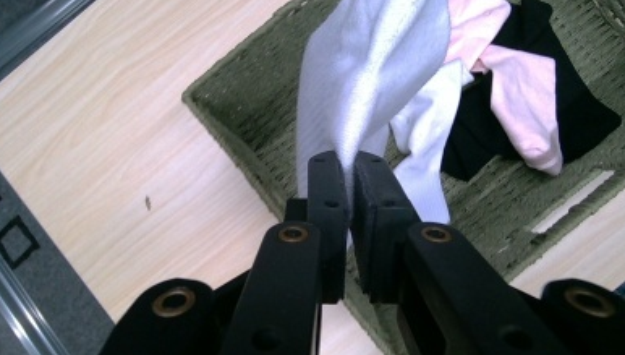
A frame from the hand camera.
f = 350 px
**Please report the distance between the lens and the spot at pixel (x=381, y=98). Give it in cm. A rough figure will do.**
Approximately 13 cm.

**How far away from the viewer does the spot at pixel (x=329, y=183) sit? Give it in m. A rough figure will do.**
Maybe 0.10 m.

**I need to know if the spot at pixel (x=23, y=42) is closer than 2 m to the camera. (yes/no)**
Yes

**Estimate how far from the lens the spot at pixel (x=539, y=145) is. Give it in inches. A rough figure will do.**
Looks like 12 in.

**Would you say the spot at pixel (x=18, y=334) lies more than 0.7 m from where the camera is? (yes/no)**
Yes

